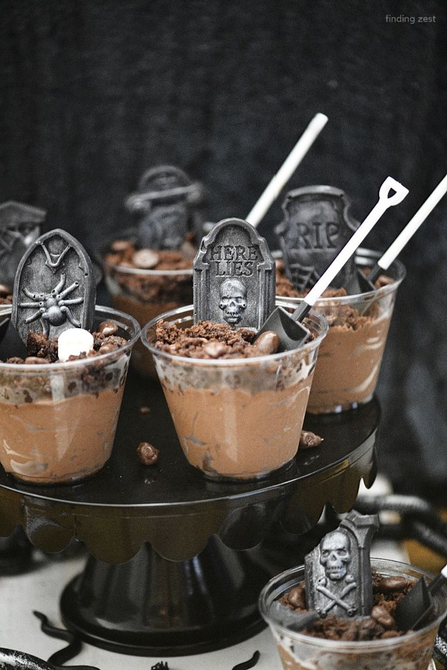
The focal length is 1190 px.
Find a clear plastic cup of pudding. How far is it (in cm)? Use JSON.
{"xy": [237, 403], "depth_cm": 56.4}
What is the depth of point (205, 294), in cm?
61.5
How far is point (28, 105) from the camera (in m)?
0.828
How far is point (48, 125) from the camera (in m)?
0.840
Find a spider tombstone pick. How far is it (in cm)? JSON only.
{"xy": [54, 287], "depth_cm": 61.8}
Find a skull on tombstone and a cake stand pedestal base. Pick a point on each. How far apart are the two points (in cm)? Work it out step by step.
Skull on tombstone: pixel (335, 554), depth: about 56.2 cm
Cake stand pedestal base: pixel (167, 601), depth: about 68.0 cm
Offset in the image plane: about 9.8 cm
Depth offset = 68.0 - 56.2 = 11.8 cm
Distance = sqrt(offset in the image plane^2 + depth offset^2) = sqrt(9.8^2 + 11.8^2) = 15.3 cm
